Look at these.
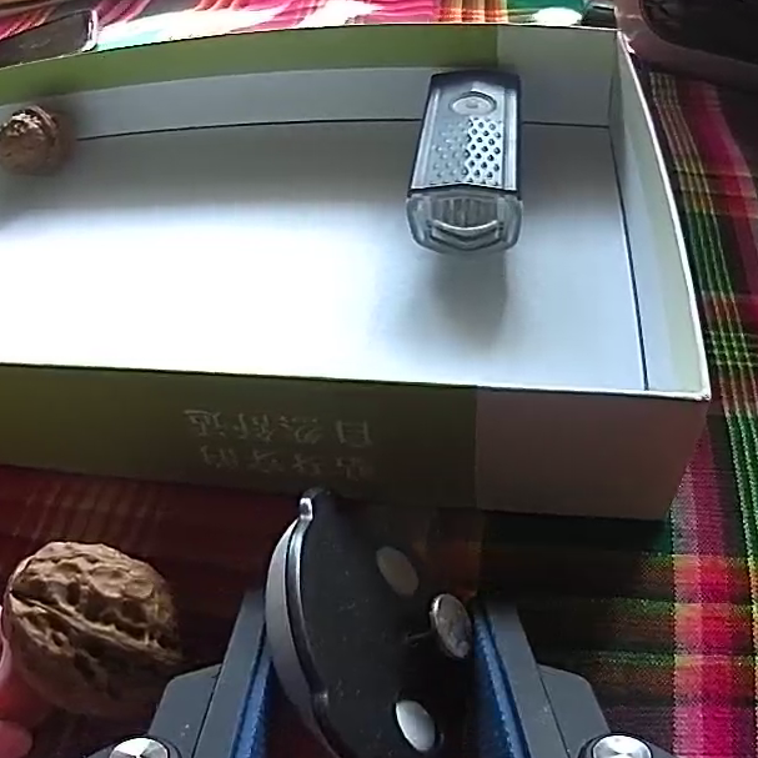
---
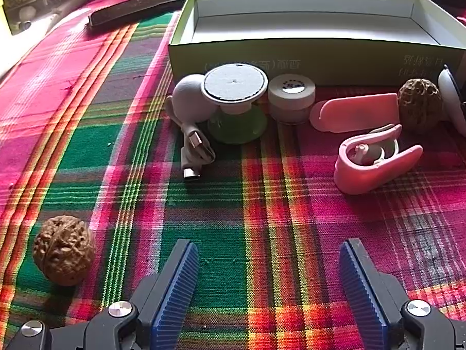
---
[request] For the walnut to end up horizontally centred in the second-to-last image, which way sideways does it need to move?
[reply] Right.
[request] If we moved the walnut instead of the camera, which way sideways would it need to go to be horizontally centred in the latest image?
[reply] Left.
